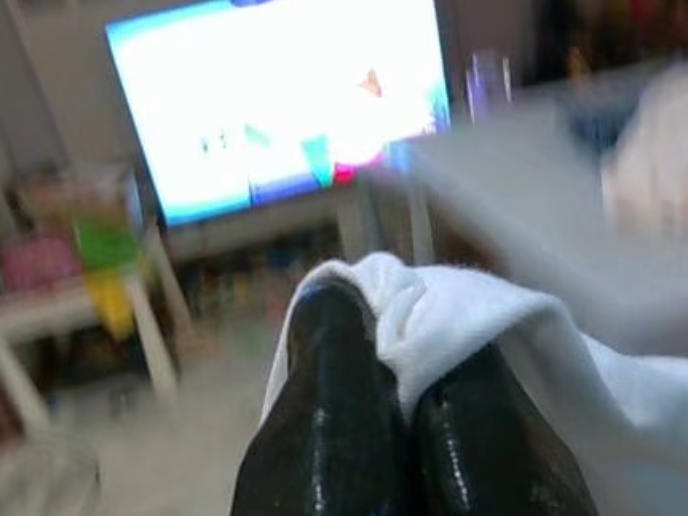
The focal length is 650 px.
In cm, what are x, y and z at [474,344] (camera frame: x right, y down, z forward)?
(1.4, 0.9, 7.0)

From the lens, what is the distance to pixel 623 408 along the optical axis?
95 mm

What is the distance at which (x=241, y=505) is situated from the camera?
0.06 meters

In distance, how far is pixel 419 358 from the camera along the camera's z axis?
0.223ft

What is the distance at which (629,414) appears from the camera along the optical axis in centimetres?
9.6

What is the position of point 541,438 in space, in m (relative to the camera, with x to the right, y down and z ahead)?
(0.019, 0.017, 0.061)

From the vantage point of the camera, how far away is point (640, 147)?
64.4 centimetres

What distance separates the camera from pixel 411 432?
6.4 centimetres

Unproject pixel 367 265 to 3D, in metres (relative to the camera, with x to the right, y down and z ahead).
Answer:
(0.003, 0.001, 0.093)

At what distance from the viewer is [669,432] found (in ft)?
0.34

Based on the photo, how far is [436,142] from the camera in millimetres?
933

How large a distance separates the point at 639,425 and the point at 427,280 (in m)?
0.04

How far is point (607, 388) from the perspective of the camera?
93 mm
